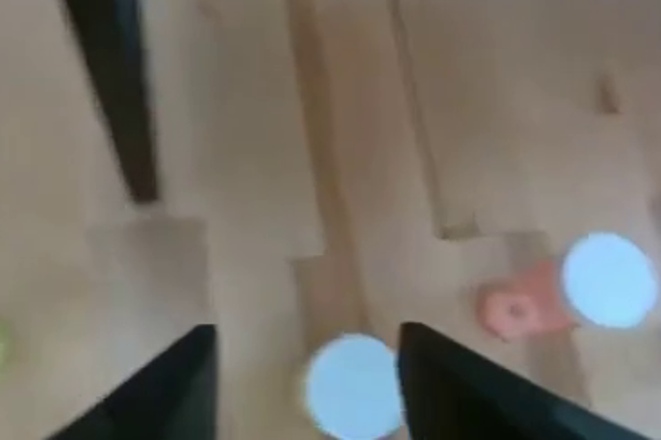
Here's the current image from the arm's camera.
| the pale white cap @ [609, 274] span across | 26 mm |
